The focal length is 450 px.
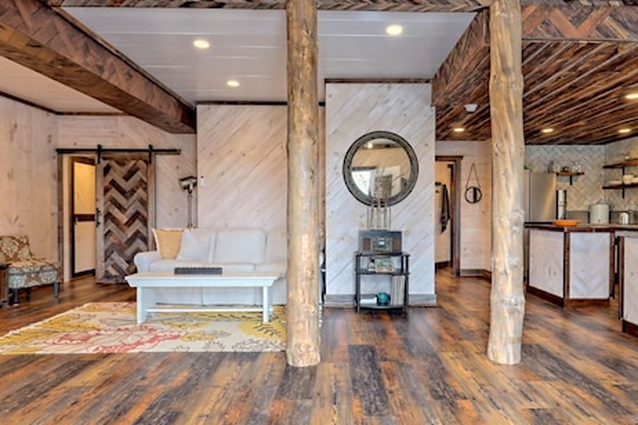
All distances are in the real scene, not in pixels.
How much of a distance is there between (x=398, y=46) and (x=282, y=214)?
3.33 m

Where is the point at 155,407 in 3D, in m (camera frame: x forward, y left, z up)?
(2.68, 0.95, -1.14)

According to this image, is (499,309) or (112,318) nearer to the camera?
(499,309)

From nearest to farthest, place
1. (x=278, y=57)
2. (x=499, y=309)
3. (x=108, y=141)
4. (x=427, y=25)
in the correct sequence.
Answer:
(x=499, y=309) → (x=427, y=25) → (x=278, y=57) → (x=108, y=141)

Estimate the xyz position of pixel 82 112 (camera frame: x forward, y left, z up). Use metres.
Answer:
(7.91, 3.95, 1.68)

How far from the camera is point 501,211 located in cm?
337

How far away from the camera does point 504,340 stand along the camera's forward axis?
331cm

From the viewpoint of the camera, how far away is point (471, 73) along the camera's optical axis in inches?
169

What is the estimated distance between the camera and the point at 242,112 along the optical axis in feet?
23.2

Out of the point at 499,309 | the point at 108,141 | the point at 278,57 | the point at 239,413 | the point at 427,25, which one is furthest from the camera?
the point at 108,141

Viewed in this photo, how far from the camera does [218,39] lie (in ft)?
14.9

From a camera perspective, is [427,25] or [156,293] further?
[156,293]

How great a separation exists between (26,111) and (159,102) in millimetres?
2622

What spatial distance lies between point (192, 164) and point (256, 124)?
160cm

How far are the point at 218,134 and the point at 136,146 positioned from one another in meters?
1.81

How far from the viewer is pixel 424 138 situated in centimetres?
568

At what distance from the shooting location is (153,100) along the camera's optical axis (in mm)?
6021

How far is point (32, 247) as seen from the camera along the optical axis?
24.2 ft

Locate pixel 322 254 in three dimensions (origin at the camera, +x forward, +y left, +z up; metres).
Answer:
(5.81, -0.06, -0.55)

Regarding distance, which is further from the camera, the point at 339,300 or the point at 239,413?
the point at 339,300

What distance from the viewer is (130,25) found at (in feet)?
14.0

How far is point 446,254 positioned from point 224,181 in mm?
5549

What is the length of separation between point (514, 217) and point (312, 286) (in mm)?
1635
